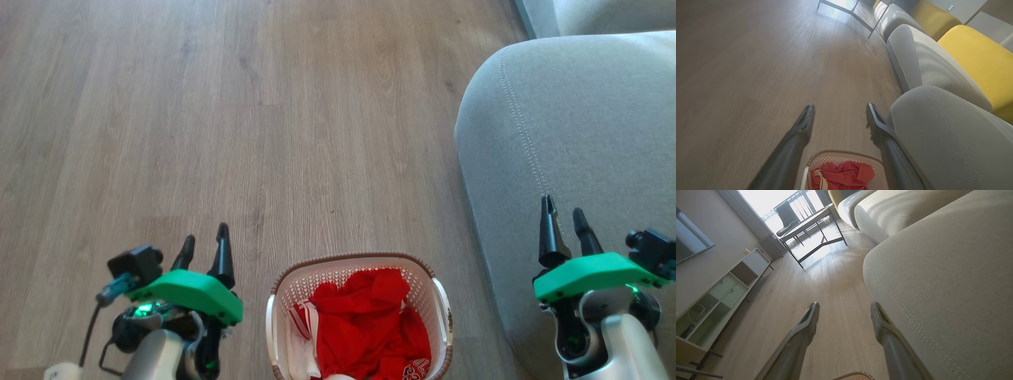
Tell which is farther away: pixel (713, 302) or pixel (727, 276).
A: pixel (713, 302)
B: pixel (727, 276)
B
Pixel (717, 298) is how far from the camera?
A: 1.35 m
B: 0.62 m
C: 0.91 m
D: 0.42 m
A
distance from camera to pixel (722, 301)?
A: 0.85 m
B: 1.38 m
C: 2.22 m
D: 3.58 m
B
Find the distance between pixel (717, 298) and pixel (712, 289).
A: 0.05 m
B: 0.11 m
B
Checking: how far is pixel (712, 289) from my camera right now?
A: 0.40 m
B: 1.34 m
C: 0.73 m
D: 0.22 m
B
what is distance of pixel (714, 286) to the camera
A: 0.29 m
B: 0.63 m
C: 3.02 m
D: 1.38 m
D
